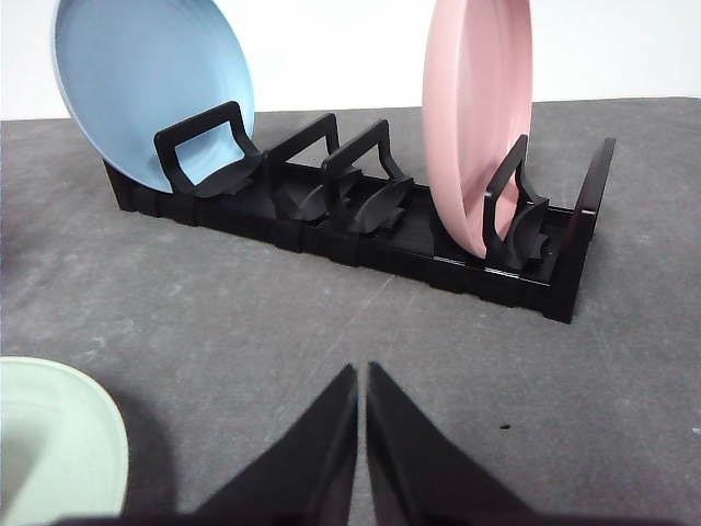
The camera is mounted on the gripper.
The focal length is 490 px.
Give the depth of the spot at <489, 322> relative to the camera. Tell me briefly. About 0.316 meters from the camera.
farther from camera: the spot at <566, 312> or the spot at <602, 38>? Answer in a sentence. That would be the spot at <602, 38>.
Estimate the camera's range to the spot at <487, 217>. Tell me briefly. 0.318 meters from the camera.
